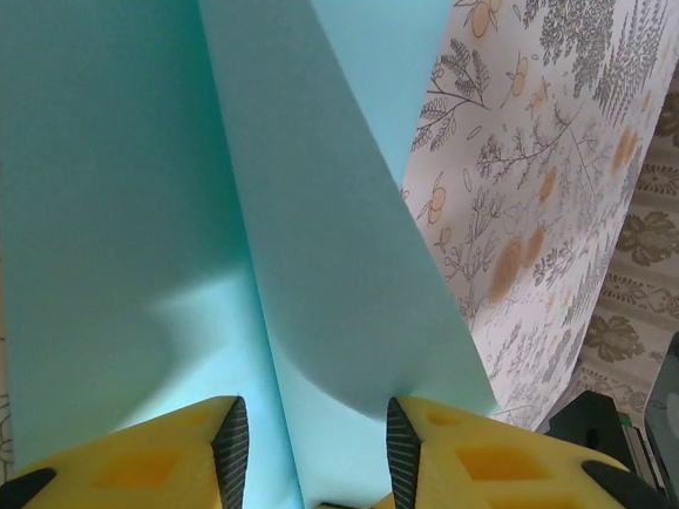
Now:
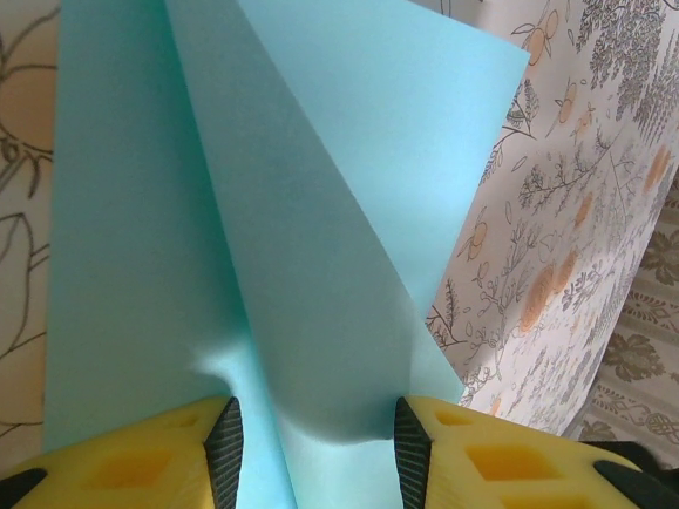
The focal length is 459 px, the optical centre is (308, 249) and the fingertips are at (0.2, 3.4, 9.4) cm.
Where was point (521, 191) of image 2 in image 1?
[478, 160]
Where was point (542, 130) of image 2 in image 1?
[495, 101]
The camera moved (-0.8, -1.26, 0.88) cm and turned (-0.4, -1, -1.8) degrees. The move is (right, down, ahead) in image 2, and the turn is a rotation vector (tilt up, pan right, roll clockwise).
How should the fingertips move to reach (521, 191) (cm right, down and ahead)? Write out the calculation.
In image 1: (478, 160)
Lens distortion: small
Without the rotation = (478, 160) rotated by (0.4, 1, 1.8) degrees = (490, 162)
Parallax in x = 490 - 521 = -31 px
Pixels from centre = 490 - 308 = 182 px
Depth = (focal length × move right - pixels from centre × move ahead) / parallax = (459 × (-0.8) - 182 × 0.88) / (-31) = (-367.2 - 160.16) / (-31) = -527.36 / (-31) = 17.0 cm
Right of the camera = (x - centre x) × depth / focal length = (521 - 308) × 17.0 / 459 = 7.9 cm
Down from the camera = (y - centre y) × depth / focal length = (191 - 249) × 17.0 / 459 = -2.1 cm
Offset = (right, down, depth) - fingertips = (7.9, -2.1, 17.0) - (0.2, 3.4, 9.4) = (7.7, -5.5, 7.6) cm
If I closed now, would that point be between the fingertips? no
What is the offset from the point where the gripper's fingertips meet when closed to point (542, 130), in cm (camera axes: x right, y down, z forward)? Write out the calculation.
In image 1: (495, 101)
Lens distortion: small
Without the rotation = (495, 101) rotated by (0.4, 1, 1.8) degrees = (510, 102)
Parallax in x = 510 - 542 = -32 px
Pixels from centre = 510 - 308 = 202 px
Depth = (focal length × move right - pixels from centre × move ahead) / parallax = (459 × (-0.8) - 202 × 0.88) / (-32) = (-367.2 - 177.76) / (-32) = -544.96 / (-32) = 17.0 cm
Right of the camera = (x - centre x) × depth / focal length = (542 - 308) × 17.0 / 459 = 8.7 cm
Down from the camera = (y - centre y) × depth / focal length = (130 - 249) × 17.0 / 459 = -4.4 cm
Offset = (right, down, depth) - fingertips = (8.7, -4.4, 17.0) - (0.2, 3.4, 9.4) = (8.5, -7.8, 7.6) cm
If I closed now, would that point be between the fingertips? no
